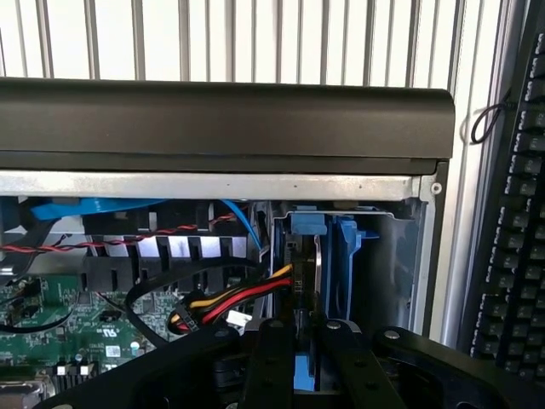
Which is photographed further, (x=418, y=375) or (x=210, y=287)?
(x=210, y=287)

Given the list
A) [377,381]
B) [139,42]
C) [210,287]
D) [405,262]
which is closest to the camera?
[377,381]

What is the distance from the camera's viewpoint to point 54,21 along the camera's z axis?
0.287 metres

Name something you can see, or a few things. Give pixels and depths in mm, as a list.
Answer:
- disk (305, 281): 172 mm

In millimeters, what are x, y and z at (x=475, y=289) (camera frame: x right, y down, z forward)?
(201, 80, 328)

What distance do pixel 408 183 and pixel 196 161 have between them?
0.301 ft

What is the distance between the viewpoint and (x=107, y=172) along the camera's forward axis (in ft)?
0.462

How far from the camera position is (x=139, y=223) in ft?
0.680

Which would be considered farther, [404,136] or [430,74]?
[430,74]

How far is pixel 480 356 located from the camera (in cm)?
32.3

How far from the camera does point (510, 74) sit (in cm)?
30.7

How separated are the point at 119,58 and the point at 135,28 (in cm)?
3.0

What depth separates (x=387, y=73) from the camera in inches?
12.03

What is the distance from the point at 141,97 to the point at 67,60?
8.70 inches

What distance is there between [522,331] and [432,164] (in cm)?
27.8

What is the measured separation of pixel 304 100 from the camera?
0.138 meters

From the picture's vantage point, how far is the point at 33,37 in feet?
0.947

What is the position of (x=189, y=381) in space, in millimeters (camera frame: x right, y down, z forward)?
(-22, 47, 90)
